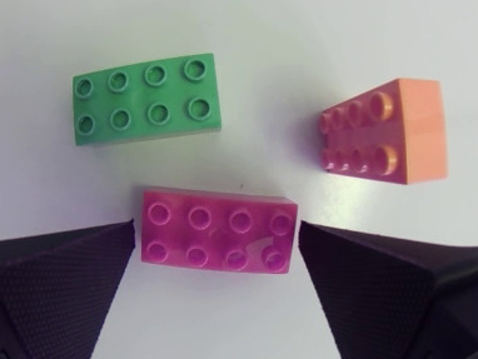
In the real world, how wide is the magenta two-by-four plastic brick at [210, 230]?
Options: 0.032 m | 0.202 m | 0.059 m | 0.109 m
0.032 m
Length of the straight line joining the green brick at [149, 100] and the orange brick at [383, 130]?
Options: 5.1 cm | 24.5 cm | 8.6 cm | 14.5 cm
8.6 cm
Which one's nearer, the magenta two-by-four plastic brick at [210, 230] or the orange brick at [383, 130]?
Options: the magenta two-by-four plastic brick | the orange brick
the orange brick
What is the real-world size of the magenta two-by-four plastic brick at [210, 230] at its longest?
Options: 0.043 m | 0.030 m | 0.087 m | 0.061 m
0.061 m
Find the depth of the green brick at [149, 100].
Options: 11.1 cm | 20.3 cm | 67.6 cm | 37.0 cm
11.1 cm
